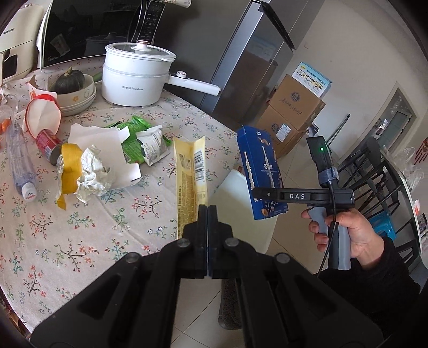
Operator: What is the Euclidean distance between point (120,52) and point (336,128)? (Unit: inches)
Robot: 113.7in
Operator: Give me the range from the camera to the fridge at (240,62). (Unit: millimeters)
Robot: 541mm
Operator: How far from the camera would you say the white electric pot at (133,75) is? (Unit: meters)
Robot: 0.359m
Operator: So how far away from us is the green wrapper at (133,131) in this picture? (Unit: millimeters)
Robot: 363mm
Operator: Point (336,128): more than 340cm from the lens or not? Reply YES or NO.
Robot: NO
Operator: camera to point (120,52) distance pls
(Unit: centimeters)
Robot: 30.1cm
